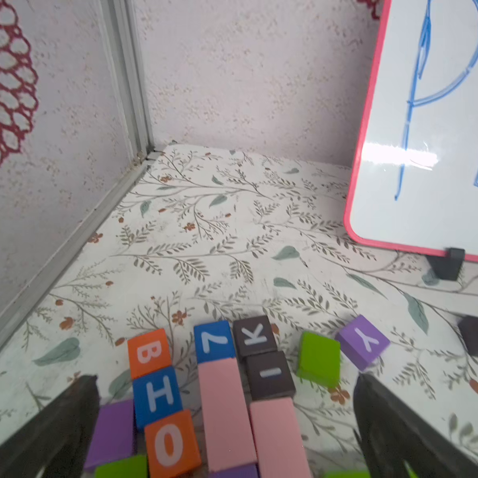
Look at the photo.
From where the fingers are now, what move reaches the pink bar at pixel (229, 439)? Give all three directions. The pink bar at pixel (229, 439) is 0.002 metres left, 0.092 metres down and 0.033 metres forward.
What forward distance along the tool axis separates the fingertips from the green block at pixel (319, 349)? 0.086 metres.
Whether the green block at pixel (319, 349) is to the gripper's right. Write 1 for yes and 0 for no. 1
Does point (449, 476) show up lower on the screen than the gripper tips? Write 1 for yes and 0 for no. 1.
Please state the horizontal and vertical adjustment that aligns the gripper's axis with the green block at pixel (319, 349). The in-plane displacement from the gripper axis to the green block at pixel (319, 349) amounts to 0.067 metres right and 0.079 metres down.
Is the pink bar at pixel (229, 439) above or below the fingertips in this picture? In the picture, the pink bar at pixel (229, 439) is below the fingertips.
